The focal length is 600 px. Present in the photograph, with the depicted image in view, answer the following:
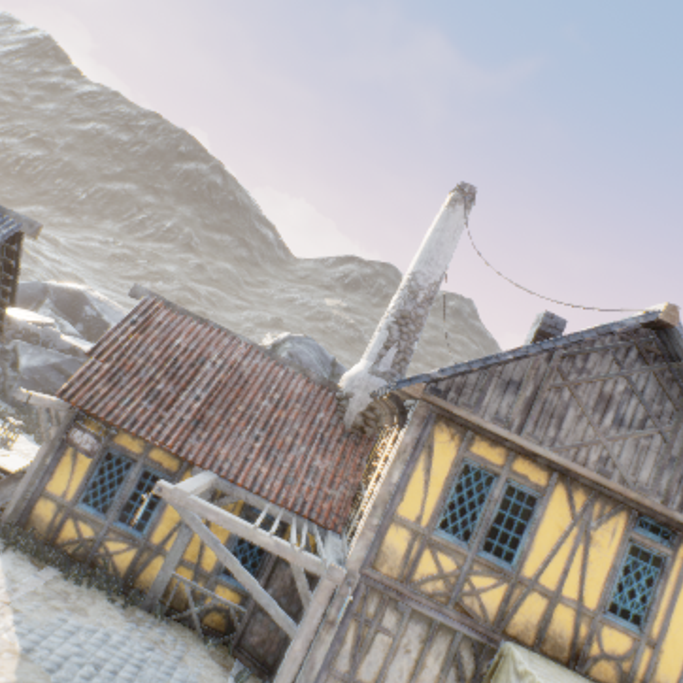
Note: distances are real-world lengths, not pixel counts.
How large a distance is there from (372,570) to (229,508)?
4.22 metres

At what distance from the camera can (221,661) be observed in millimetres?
11936

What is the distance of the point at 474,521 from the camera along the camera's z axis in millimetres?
10110

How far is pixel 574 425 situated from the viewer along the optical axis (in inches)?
397

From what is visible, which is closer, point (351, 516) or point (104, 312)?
point (351, 516)

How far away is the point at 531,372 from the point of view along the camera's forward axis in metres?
10.1

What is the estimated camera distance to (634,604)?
32.9 ft

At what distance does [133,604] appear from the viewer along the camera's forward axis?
12396 millimetres

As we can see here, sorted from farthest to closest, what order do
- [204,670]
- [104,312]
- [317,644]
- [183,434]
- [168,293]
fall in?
[168,293] > [104,312] > [183,434] > [204,670] > [317,644]

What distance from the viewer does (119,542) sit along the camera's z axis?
12.9 meters

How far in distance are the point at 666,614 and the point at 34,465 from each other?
39.8 ft

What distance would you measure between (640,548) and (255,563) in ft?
24.2

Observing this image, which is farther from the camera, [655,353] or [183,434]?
[183,434]

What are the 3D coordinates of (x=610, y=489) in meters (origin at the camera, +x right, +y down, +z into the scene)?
(4.44, 2.43, 10.04)

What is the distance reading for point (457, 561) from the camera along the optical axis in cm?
1001

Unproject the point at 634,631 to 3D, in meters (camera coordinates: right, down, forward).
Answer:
(4.75, 4.65, 9.98)

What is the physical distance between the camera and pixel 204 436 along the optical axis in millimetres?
13296

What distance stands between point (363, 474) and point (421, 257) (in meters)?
5.75

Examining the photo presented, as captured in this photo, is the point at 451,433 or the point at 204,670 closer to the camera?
the point at 451,433

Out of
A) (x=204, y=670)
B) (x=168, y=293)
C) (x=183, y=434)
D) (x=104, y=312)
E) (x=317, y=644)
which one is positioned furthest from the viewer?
(x=168, y=293)

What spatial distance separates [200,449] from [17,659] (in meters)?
4.86

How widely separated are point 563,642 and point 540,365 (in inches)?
174

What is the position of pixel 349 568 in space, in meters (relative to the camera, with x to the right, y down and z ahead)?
(0.16, 3.65, 9.98)
